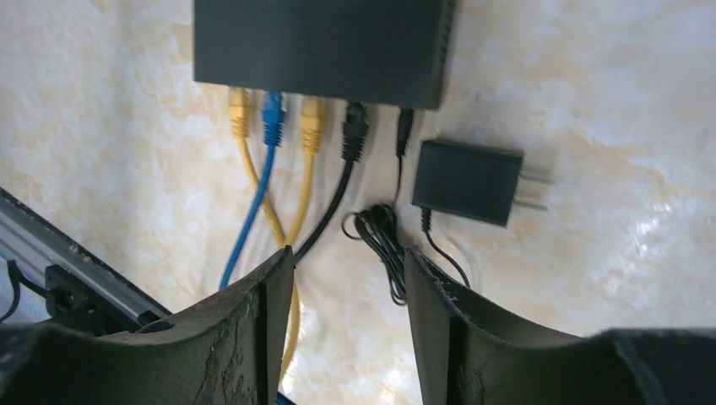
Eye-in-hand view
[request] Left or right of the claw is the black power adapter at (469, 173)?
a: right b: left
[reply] a
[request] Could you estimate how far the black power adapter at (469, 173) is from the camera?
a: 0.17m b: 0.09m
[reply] a
